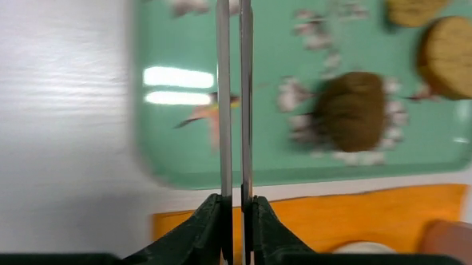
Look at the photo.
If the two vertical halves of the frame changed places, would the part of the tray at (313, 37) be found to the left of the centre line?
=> yes
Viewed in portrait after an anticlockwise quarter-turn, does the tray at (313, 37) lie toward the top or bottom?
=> top
